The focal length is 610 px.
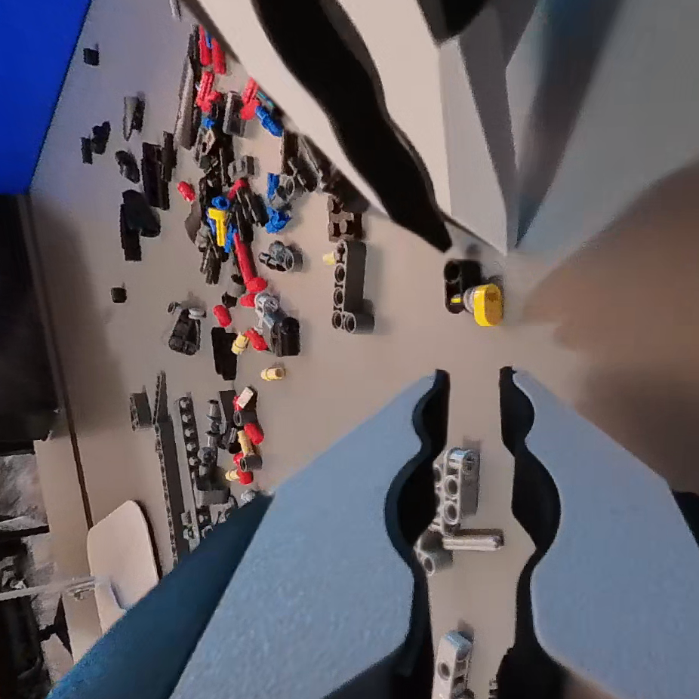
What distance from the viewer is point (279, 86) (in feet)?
0.528

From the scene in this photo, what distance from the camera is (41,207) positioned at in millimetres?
609

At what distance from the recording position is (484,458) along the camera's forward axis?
0.177 metres

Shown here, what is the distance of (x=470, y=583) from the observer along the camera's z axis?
0.181 m

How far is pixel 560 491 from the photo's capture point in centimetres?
8.7

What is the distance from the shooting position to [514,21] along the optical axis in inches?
5.46
